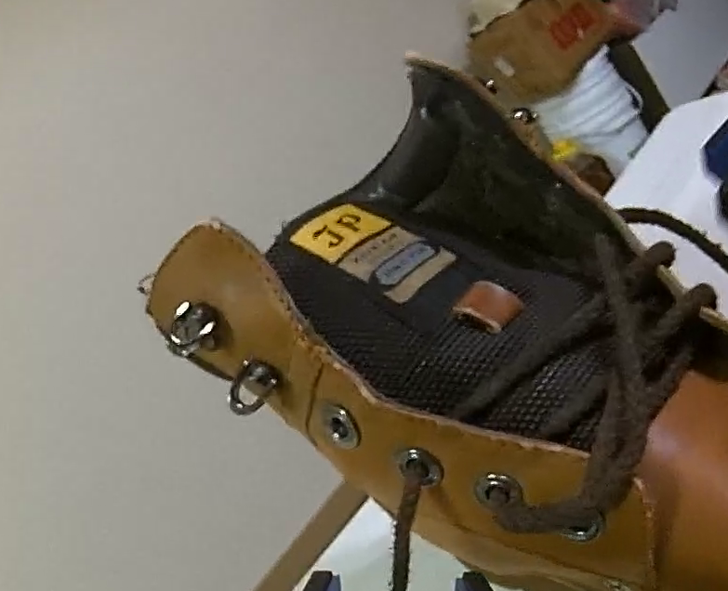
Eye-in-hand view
The distance between the lens and the point at (76, 164) is 147 centimetres.
Of the point at (46, 184) and the point at (558, 131), the one farther from the camera is the point at (558, 131).
Checking the point at (49, 117) against the point at (560, 23), the farther from the camera turns out to be the point at (560, 23).
The distance between the lens and the point at (27, 242) is 140 centimetres.
Seen from the camera, the point at (62, 75) lies at a depth of 147 centimetres.
Going straight from the point at (46, 184) to the point at (76, 164) covers 8 centimetres.
